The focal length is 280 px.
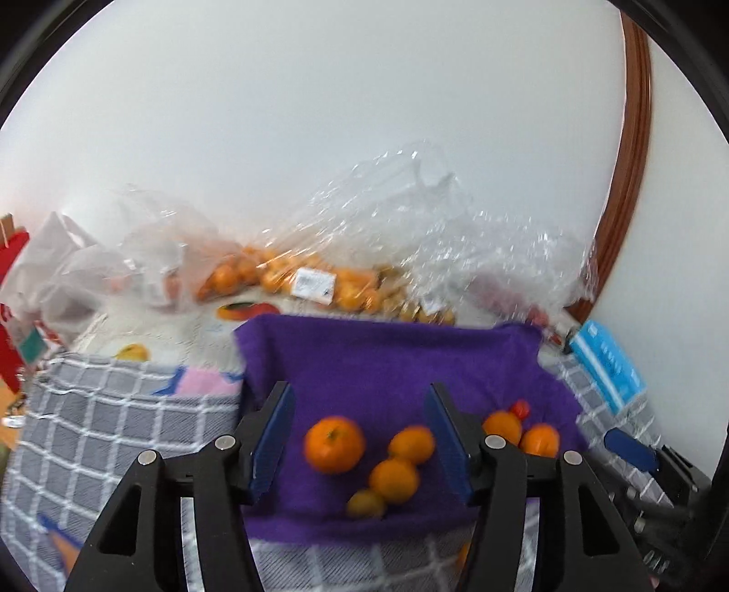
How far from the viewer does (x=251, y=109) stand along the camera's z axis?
291mm

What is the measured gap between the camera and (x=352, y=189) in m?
0.325

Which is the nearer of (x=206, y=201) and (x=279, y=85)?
(x=279, y=85)

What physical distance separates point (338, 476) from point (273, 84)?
0.463 meters

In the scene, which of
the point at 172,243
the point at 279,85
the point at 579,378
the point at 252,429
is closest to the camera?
the point at 252,429

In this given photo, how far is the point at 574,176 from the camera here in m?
0.396

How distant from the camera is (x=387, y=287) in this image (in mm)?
380

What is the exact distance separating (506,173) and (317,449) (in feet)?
1.617

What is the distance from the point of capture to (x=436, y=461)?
0.210 m

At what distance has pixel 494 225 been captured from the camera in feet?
1.009

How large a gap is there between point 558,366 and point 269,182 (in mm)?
509

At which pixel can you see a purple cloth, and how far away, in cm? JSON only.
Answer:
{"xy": [392, 364], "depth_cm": 30.0}

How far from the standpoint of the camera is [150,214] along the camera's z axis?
0.637 ft

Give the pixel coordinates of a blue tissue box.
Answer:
(606, 364)

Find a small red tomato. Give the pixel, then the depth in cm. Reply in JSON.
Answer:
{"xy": [521, 409], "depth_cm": 25.1}

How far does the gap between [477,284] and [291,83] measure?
385mm

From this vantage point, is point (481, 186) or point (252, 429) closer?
point (252, 429)

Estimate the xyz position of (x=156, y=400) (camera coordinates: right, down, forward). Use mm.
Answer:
(-187, 78, 199)

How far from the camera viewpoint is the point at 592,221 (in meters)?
0.461

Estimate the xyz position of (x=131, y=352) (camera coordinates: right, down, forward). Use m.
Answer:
(-0.249, 0.039, 0.227)
